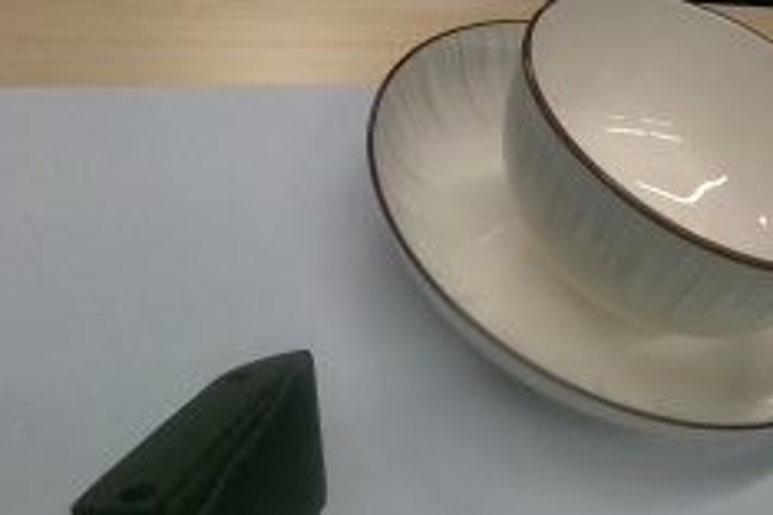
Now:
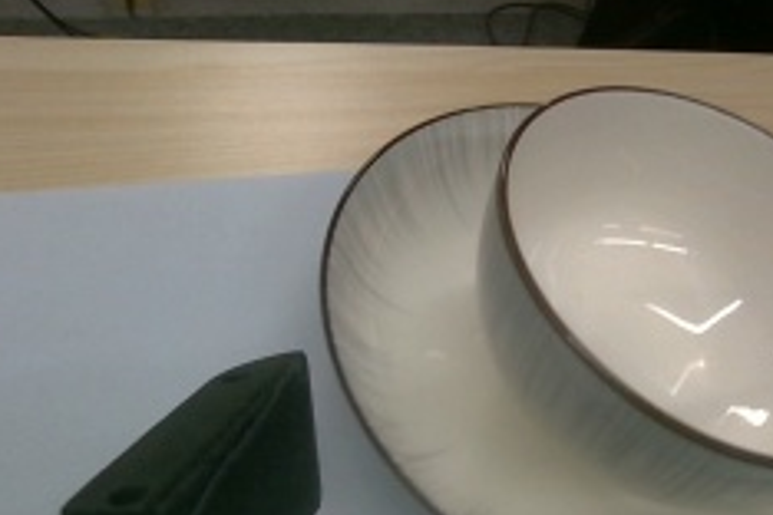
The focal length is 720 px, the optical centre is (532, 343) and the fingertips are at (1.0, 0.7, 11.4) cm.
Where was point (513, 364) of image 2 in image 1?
[536, 212]
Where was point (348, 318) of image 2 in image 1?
[393, 189]
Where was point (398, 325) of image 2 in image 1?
[432, 201]
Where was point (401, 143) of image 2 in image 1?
[428, 47]
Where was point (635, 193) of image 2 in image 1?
[635, 88]
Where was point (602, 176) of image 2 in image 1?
[608, 67]
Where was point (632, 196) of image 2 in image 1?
[632, 91]
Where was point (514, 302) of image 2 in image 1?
[539, 146]
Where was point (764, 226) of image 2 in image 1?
[748, 113]
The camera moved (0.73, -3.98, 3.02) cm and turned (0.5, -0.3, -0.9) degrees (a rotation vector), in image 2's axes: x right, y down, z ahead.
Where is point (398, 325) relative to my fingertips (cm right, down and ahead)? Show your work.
Same point in image 1: (432, 201)
Lens distortion: small
With the camera's turn undone = (432, 201) rotated by (-0.5, 0.3, 0.9) degrees = (438, 206)
Disparity in y = 206 - 325 = -119 px
Pixels from centre = 206 - 343 = -137 px
Depth = (focal length · move down - pixels from centre · move ahead) / disparity = (720 · (-3.98) - (-137) · 3.02) / (-119) = (-2865.6 - (-413.74)) / (-119) = -2451.86 / (-119) = 20.6 cm
Right of the camera = (x - centre x) · depth / focal length = (398 - 532) · 20.6 / 720 = -3.8 cm
Down from the camera = (y - centre y) · depth / focal length = (325 - 343) · 20.6 / 720 = -0.5 cm
Offset = (right, down, depth) - fingertips = (-3.8, -0.5, 20.6) - (1.0, 0.7, 11.4) = (-4.8, -1.2, 9.2) cm
Between the fingers? no
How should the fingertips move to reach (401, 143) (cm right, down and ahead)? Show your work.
Same point in image 1: (428, 47)
Lens distortion: small
With the camera's turn undone = (428, 47) rotated by (-0.5, 0.3, 0.9) degrees = (437, 53)
Disparity in y = 53 - 143 = -90 px
Pixels from centre = 53 - 343 = -290 px
Depth = (focal length · move down - pixels from centre · move ahead) / disparity = (720 · (-3.98) - (-290) · 3.02) / (-90) = (-2865.6 - (-875.8)) / (-90) = -1989.8 / (-90) = 22.1 cm
Right of the camera = (x - centre x) · depth / focal length = (401 - 532) · 22.1 / 720 = -4.0 cm
Down from the camera = (y - centre y) · depth / focal length = (143 - 343) · 22.1 / 720 = -6.1 cm
Offset = (right, down, depth) - fingertips = (-4.0, -6.1, 22.1) - (1.0, 0.7, 11.4) = (-5.0, -6.8, 10.7) cm
Between the fingers? no
